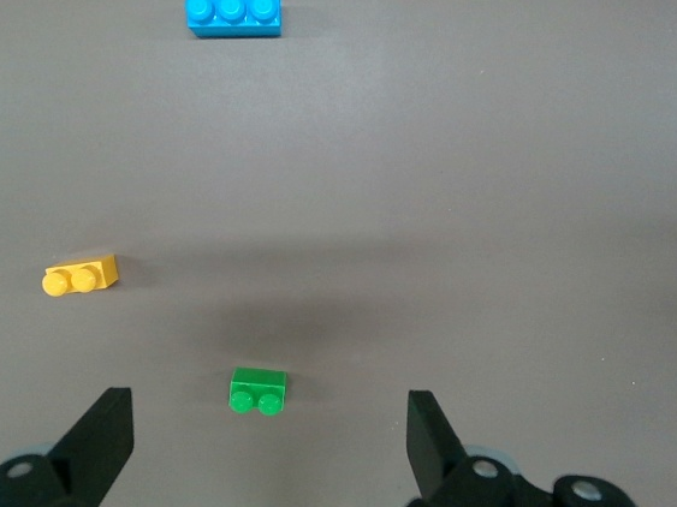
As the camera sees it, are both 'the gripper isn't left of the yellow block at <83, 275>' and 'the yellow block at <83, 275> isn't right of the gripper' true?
yes
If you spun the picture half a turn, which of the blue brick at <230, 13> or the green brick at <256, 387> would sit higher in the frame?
the green brick
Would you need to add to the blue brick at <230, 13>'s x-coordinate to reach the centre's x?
yes
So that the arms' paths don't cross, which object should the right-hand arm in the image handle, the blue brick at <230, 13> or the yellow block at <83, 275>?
the blue brick
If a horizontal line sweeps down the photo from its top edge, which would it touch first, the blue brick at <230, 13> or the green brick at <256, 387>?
the blue brick
